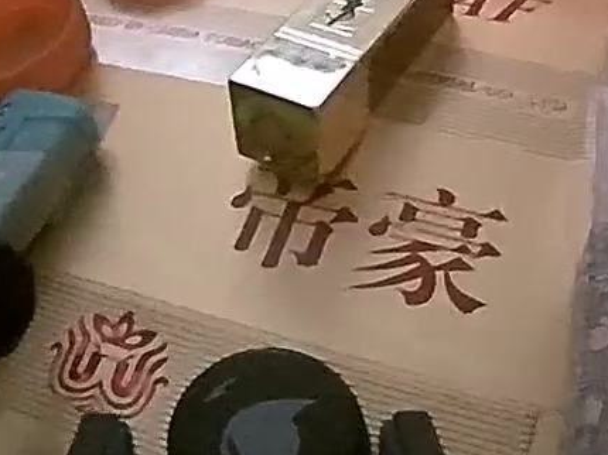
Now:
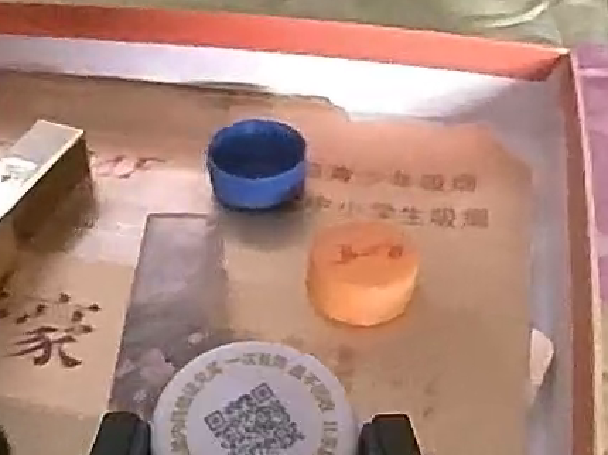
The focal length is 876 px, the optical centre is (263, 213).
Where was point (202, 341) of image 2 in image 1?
out of view
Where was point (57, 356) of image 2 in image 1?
[443, 293]
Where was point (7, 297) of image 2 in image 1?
[351, 189]
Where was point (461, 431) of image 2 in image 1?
out of view
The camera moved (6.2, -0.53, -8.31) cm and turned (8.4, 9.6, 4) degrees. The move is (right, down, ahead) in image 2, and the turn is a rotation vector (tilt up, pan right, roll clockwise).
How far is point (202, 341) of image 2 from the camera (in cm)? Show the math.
Match in image 1: out of view, so can't triangulate
Depth by eye ≈ 20.4 cm
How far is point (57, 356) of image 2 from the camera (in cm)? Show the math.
Match in image 1: (443, 293)
Lens distortion: too large to triangulate
Depth by eye ≈ 22.5 cm
